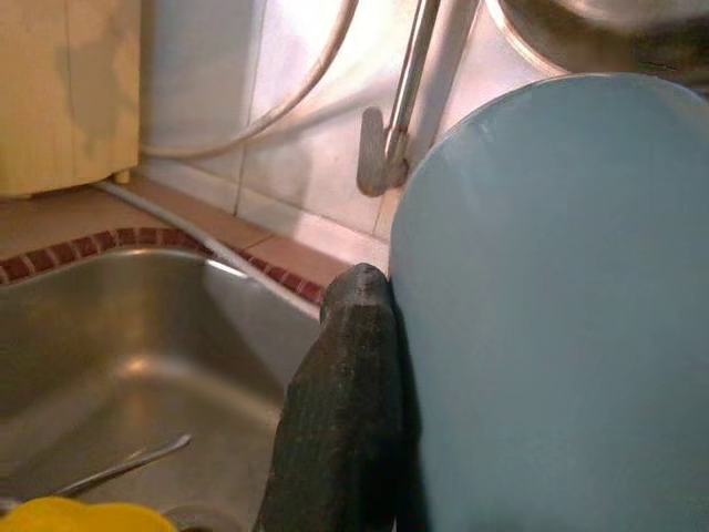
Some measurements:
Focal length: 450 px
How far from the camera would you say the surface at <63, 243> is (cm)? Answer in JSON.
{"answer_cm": 37.0}
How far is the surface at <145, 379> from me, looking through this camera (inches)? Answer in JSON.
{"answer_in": 17.4}
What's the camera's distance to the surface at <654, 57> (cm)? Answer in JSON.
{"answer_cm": 27.8}
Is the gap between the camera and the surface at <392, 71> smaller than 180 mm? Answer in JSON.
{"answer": false}
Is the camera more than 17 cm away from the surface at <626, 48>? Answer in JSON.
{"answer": true}
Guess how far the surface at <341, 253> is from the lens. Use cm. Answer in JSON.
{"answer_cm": 46.8}
